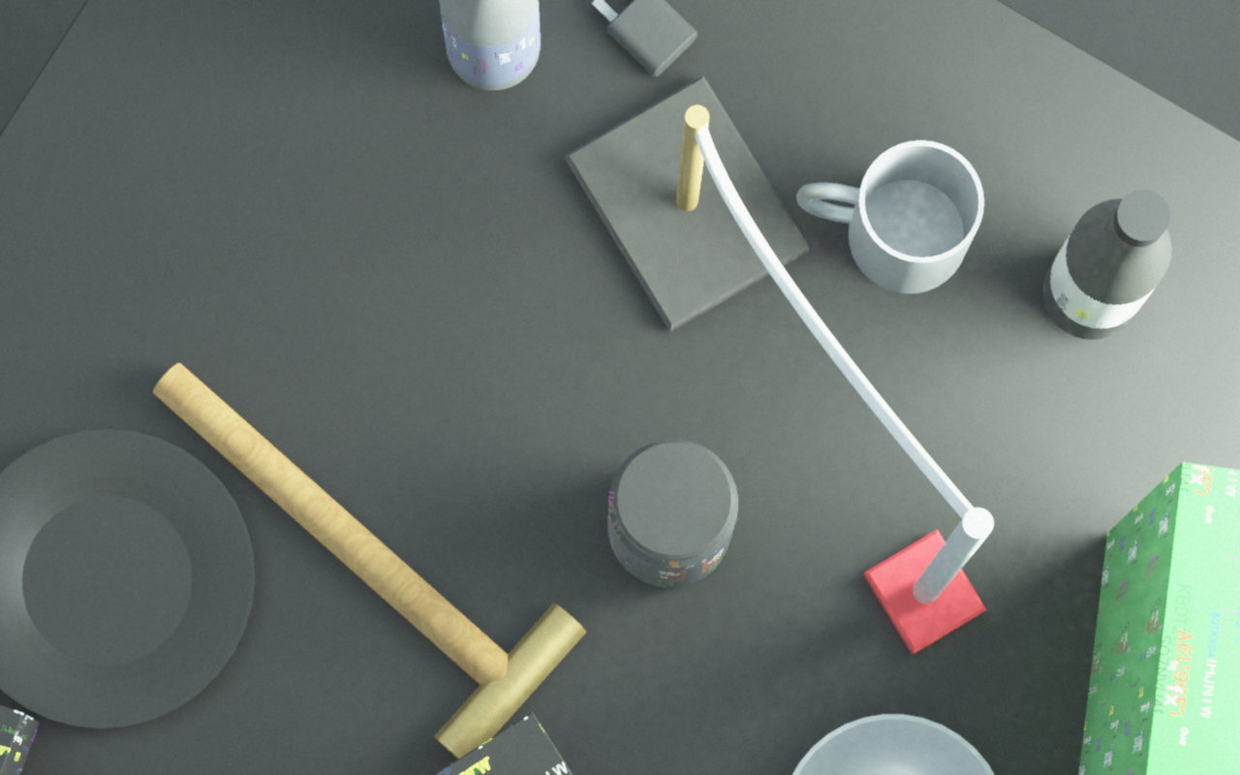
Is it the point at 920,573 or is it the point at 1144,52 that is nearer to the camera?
the point at 920,573

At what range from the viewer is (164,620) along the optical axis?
2.340 meters

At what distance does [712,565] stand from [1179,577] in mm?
356

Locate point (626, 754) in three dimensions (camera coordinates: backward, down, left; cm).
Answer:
(-233.3, 22.5, -0.4)

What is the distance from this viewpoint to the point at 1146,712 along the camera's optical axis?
6.773ft

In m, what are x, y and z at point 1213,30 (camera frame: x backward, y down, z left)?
(-3.086, -0.290, -0.483)

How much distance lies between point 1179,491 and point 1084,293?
234mm

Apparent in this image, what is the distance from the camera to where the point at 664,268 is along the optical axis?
7.771ft

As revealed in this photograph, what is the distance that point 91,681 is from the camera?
91.69 inches

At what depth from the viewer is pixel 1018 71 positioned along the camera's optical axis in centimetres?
240.7

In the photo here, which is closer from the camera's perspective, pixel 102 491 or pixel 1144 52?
pixel 102 491

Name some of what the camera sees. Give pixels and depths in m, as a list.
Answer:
- bottle (1109, 265): 2.217 m
- hammer (384, 571): 2.325 m

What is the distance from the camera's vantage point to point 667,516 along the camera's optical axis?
7.311ft

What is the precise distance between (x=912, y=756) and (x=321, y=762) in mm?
362

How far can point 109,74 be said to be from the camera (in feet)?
7.880

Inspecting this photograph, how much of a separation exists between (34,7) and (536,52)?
822mm

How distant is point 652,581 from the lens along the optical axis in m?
2.328
